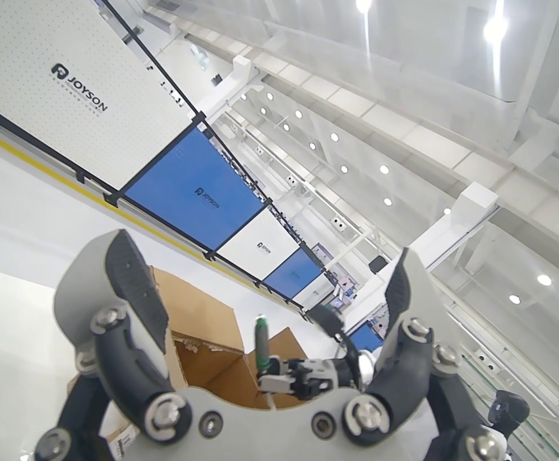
What's the depth to the spot at pixel 365,43?
Around 16.6 feet.
Give me the depth of the spot at pixel 532,218.
Close to 14.0 feet.
How far would I have to move to get from the spot at pixel 218,305 to the spot at pixel 133,199 in a straight line?
I get 7.5 feet.
Camera-to-spot at pixel 309,232 range?
Its depth is about 23.2 feet.
Distance of the spot at pixel 281,280 from the lens?
It's about 15.9 feet away.
quick check: the spot at pixel 218,305 or the spot at pixel 133,199 closer to cam?
the spot at pixel 218,305
What is the distance between the camera and the spot at pixel 130,177?
7.7 feet.
